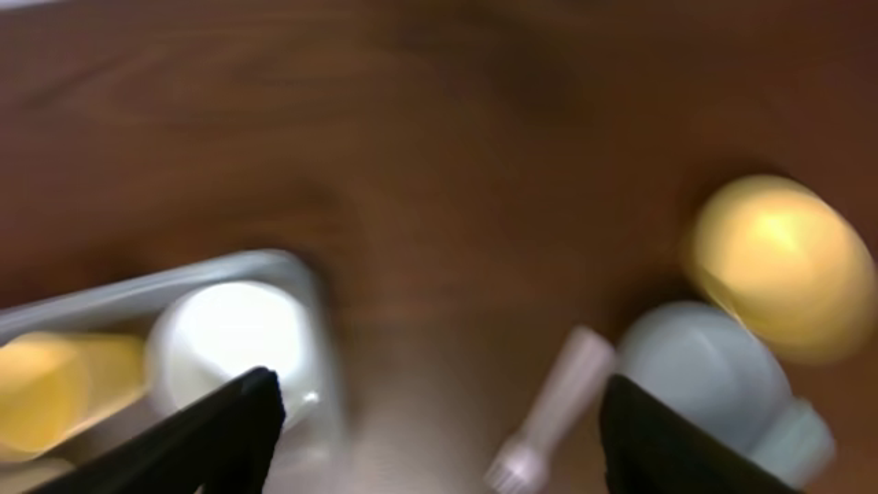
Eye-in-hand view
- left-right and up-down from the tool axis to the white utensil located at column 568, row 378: 113 mm right, 190 mm down
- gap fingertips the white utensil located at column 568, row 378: 318 mm
